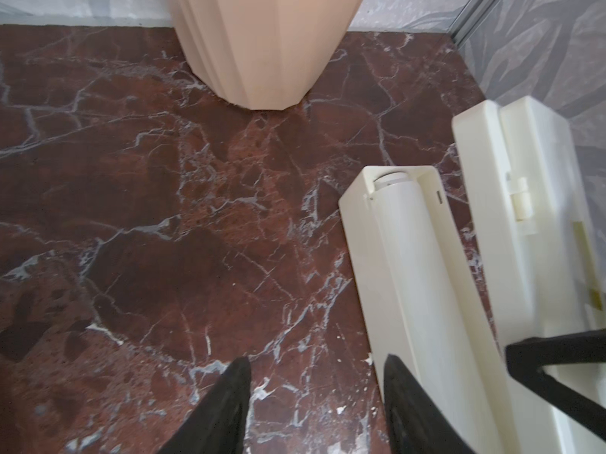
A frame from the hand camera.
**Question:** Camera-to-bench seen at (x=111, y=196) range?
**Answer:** 8.9 in

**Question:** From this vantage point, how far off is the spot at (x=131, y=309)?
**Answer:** 8.1 in

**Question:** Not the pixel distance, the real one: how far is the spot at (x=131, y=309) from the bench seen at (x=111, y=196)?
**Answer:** 3.7 in

